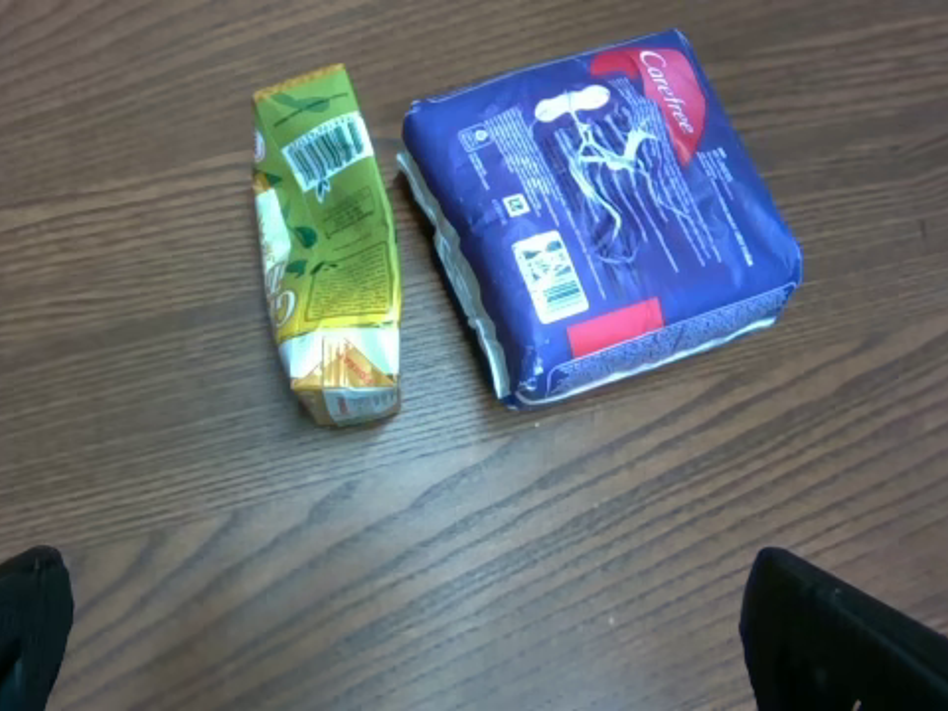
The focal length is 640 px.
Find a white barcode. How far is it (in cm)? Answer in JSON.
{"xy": [544, 259], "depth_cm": 23.6}
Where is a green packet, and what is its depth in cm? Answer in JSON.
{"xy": [324, 216], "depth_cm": 24.0}
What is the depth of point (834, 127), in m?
0.328
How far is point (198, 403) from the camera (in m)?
0.272
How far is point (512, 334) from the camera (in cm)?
23.7
